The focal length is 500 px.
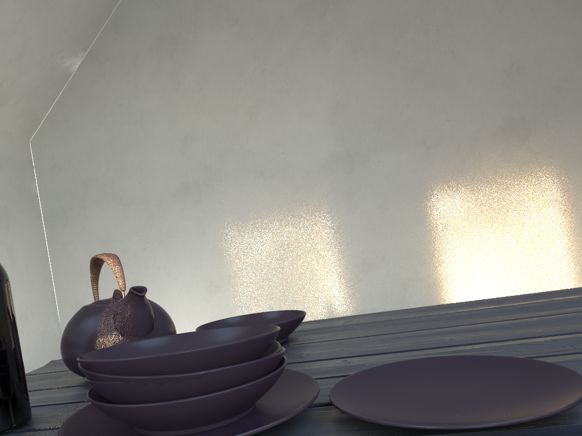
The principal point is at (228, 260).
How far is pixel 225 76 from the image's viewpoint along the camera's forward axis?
13.8ft

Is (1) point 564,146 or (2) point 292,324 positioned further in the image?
(1) point 564,146

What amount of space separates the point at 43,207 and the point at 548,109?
4.27m

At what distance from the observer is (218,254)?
429cm

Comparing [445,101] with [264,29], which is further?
[264,29]

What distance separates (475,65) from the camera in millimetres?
3795

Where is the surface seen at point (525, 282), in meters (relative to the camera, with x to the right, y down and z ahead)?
(2.24, 0.17, 3.77)

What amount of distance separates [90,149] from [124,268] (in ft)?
3.72

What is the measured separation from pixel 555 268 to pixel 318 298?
1773mm

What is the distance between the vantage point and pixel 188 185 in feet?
14.2

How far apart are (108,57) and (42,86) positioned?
0.64m

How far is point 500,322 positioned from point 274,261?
3323 millimetres

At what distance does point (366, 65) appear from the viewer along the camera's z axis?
3.97 metres

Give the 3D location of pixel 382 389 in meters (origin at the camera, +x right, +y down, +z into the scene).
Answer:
(0.17, 0.14, 0.55)

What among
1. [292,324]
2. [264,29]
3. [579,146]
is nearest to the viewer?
[292,324]

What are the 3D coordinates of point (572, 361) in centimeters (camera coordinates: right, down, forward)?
(40, 12, 58)

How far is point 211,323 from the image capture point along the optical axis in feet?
3.58

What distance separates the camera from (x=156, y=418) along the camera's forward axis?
0.47 m

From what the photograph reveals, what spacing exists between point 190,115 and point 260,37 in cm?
87

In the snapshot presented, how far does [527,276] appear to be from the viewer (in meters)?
3.77

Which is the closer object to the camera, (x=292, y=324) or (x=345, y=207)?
(x=292, y=324)

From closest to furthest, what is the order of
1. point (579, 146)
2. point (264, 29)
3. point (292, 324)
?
point (292, 324) < point (579, 146) < point (264, 29)

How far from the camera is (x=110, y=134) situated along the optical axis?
4.47 meters
